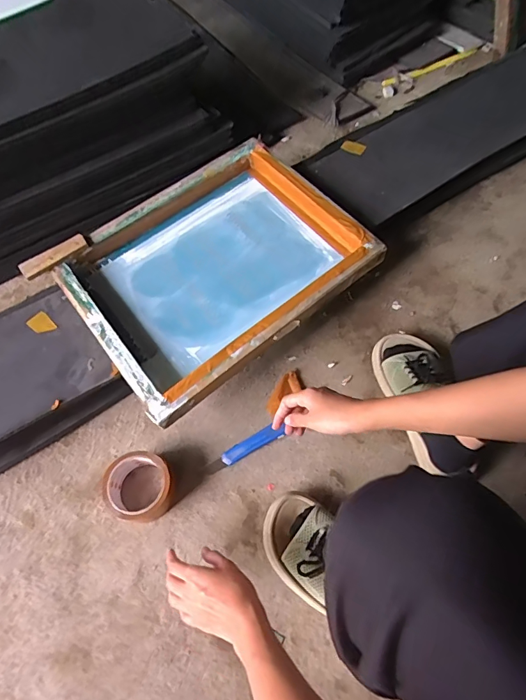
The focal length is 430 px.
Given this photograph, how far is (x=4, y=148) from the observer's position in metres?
0.702

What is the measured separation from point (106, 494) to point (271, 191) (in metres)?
0.589

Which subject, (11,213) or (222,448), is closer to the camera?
(222,448)

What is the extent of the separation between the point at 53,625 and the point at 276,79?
1.212m

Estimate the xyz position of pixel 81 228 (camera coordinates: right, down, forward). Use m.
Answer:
(-0.360, -0.242, 0.853)

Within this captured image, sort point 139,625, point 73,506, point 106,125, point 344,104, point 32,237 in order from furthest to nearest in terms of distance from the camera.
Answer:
point 344,104 → point 32,237 → point 106,125 → point 73,506 → point 139,625

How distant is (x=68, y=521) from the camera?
2.052 ft

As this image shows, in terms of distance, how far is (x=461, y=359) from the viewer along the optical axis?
1.671ft

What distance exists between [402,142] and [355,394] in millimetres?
573

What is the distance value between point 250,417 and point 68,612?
1.184 feet

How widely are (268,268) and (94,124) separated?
38.1 cm

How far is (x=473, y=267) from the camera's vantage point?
79.0 centimetres

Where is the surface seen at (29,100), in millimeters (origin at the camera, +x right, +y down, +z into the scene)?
(-370, -395, 683)

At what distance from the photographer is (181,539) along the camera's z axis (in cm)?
60.5

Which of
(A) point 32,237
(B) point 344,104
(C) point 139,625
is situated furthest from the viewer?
(B) point 344,104

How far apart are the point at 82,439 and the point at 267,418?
0.297 meters

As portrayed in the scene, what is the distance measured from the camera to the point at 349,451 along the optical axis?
0.651 meters

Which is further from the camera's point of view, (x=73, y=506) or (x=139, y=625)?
(x=73, y=506)

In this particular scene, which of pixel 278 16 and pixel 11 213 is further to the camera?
pixel 278 16

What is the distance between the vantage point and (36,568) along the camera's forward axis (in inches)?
23.52

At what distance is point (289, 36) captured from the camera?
1.090 metres

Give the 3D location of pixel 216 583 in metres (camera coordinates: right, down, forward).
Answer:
(-0.049, 0.249, 0.452)

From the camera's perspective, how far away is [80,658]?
1.793ft
